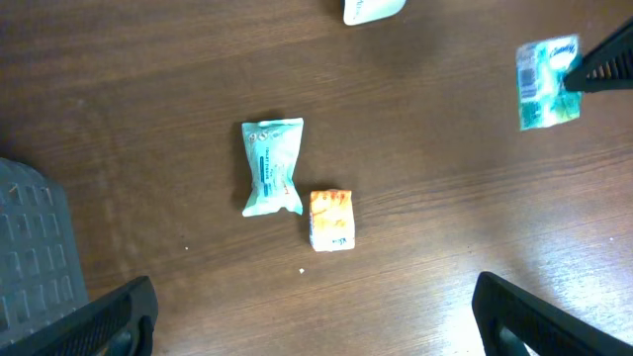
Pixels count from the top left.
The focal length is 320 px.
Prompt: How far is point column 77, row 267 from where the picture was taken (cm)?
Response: 39.1 cm.

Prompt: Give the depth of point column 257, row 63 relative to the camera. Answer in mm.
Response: 441 mm.

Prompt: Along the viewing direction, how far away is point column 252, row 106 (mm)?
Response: 436 mm.

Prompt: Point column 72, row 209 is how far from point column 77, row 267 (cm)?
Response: 7.5 cm.

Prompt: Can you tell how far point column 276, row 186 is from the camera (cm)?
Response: 38.7 cm.

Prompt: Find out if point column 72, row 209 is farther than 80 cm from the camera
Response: Nope.

